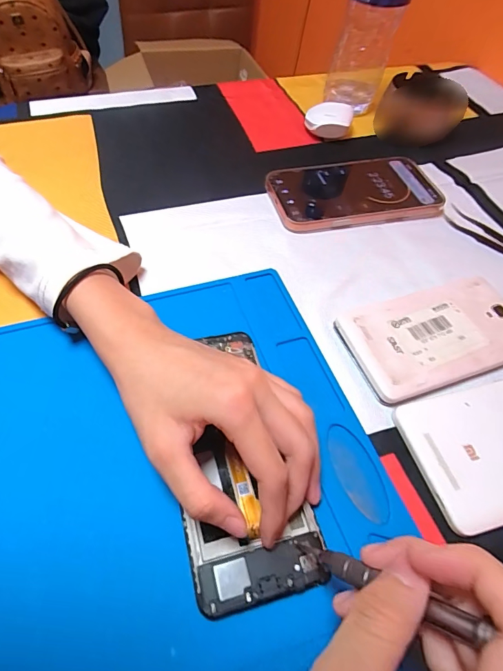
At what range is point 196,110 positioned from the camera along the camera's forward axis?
1.569 feet

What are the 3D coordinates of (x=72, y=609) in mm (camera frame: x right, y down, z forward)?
(-90, 133, 208)

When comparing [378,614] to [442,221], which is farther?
[442,221]

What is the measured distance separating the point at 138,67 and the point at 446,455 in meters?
1.13

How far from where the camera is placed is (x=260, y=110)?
0.49 m

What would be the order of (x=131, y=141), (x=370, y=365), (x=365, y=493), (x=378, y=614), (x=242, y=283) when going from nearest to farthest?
1. (x=378, y=614)
2. (x=365, y=493)
3. (x=370, y=365)
4. (x=242, y=283)
5. (x=131, y=141)

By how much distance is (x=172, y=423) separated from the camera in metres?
0.21

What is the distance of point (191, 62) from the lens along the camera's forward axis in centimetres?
97.8

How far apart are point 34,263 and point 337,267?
23.7 centimetres

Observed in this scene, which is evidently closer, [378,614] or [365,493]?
[378,614]

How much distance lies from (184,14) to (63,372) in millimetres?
1185

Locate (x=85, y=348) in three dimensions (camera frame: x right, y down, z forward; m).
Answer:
(-0.118, 0.008, 0.276)

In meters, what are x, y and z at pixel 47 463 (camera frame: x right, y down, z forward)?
(-0.120, 0.073, 0.234)

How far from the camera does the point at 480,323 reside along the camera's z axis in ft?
1.06

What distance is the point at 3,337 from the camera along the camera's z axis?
26.8cm

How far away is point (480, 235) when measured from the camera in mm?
393

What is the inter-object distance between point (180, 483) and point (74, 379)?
11.1cm

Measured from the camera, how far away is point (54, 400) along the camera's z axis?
25.3cm

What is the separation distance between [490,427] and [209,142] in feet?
1.24

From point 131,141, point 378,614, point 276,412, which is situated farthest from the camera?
point 131,141

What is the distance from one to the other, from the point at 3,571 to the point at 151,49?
1.16m

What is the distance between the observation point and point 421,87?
0.46 m

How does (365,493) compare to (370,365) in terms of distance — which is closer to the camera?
(365,493)
